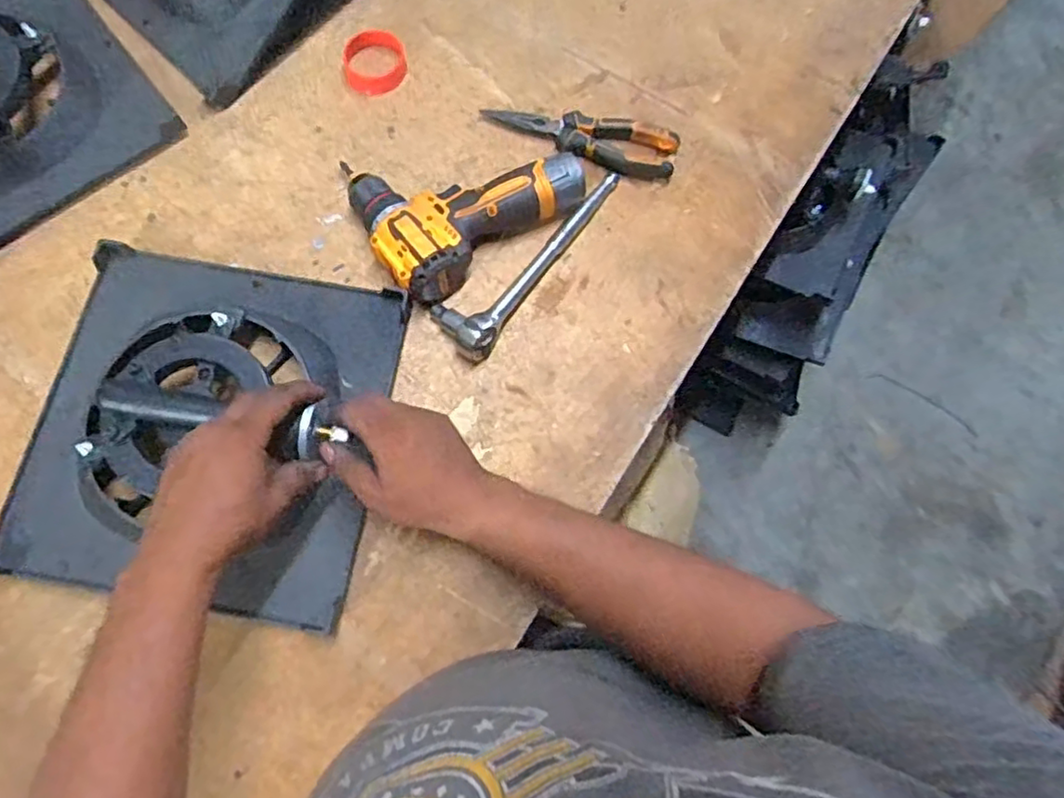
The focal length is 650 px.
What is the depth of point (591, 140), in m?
0.67
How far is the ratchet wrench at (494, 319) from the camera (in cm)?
63.4
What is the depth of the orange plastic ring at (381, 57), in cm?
70.9
